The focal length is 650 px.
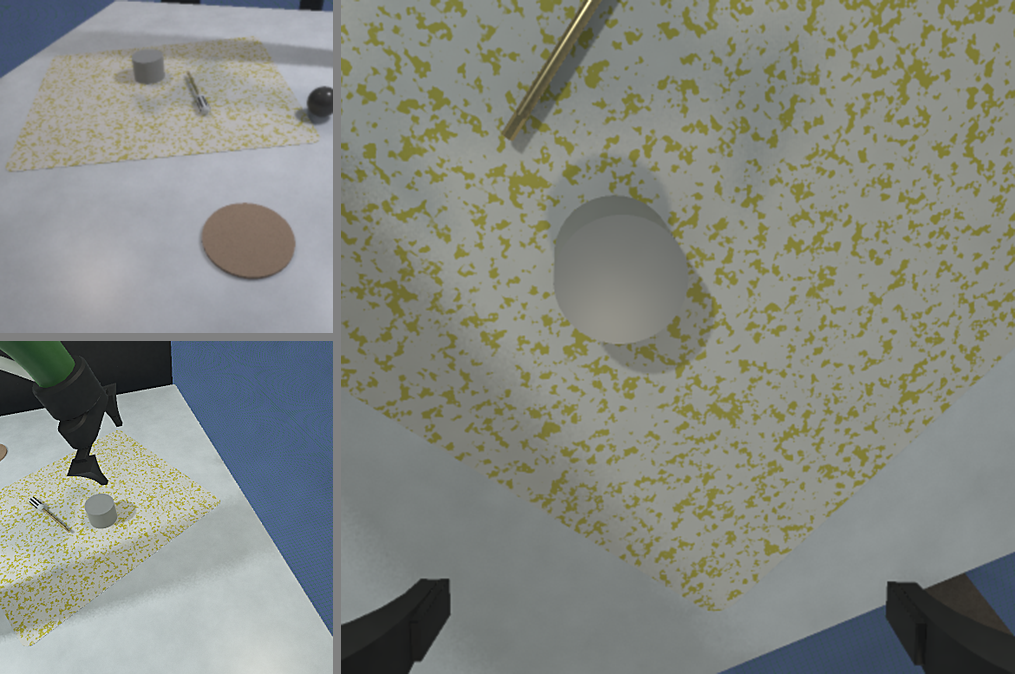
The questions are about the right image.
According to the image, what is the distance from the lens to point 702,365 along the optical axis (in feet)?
1.008

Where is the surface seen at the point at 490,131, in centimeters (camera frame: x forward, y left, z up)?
(25.2, 7.3, 8.0)

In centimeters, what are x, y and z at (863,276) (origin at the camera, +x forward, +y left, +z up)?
(30.3, -8.7, 2.8)

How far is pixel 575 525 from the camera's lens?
0.331 metres

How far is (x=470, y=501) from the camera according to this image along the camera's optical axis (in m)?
0.317

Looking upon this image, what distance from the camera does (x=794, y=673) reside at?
1.635m

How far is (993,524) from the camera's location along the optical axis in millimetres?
380

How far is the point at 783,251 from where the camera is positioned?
0.291 meters

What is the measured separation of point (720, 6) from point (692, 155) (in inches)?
2.21

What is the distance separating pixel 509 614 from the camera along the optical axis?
34.8cm

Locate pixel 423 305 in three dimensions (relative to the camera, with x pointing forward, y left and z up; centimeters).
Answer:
(27.4, 10.9, 1.3)

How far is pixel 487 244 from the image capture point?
268 millimetres

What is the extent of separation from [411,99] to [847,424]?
0.248m

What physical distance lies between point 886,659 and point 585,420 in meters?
1.677

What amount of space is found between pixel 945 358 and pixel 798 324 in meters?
0.083

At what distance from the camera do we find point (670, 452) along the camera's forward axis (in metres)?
0.323
